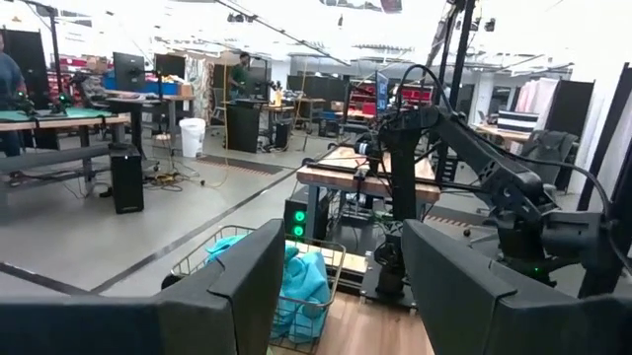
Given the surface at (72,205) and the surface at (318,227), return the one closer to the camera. The surface at (318,227).
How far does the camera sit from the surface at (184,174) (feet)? 14.7 ft.
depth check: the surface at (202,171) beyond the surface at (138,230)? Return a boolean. True
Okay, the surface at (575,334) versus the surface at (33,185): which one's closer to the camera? The surface at (575,334).
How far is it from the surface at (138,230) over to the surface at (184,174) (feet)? 5.8 ft.
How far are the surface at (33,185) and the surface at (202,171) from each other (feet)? 6.5 ft.
